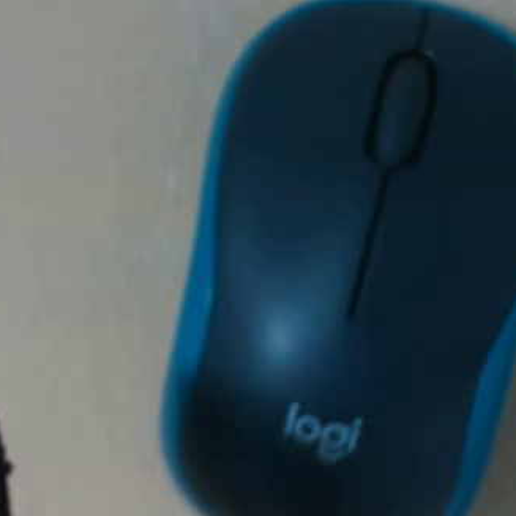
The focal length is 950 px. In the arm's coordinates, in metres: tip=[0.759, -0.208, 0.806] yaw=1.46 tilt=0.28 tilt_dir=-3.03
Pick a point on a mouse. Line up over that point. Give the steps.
Mouse: pixel (368, 281)
Spot straight below the gripper: (373, 407)
Error right in the picture ≈ -0.001 m
Error up in the picture ≈ 0.019 m
Picture right, in the arm's axes = (cos(yaw), sin(yaw)) = (cos(1.46), sin(1.46)) = (0.111, 0.994)
Picture up, in the arm's axes = (-sin(yaw), cos(yaw)) = (-0.994, 0.111)
Move = error right × picture right + error up × picture up = -0.001 × (0.111, 0.994) + 0.019 × (-0.994, 0.111) = (-0.019, 0.001) m
New position = tip + move = (0.759, -0.208) + (-0.019, 0.001) = (0.740, -0.207) m
Length of the move = √((-0.019)² + 0.001²) = 0.019 m
Lined up already (within 0.02 m)? 0.019 < 0.02, so yes
